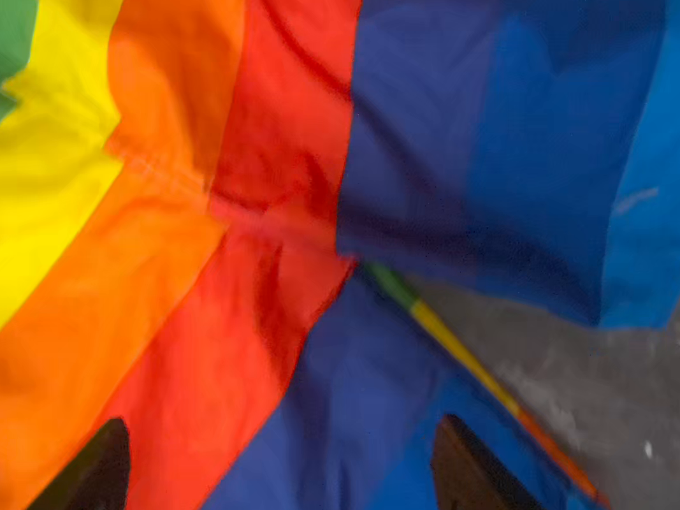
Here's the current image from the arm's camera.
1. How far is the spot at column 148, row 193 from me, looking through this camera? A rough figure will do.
Around 209 millimetres.
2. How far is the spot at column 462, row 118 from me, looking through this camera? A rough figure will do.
Around 230 millimetres.
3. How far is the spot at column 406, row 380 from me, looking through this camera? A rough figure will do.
Around 232 millimetres.
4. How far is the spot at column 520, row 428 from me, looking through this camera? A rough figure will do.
Around 234 millimetres.
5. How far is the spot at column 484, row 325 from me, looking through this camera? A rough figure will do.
Around 253 millimetres.
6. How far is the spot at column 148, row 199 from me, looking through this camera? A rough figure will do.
Around 209 millimetres.
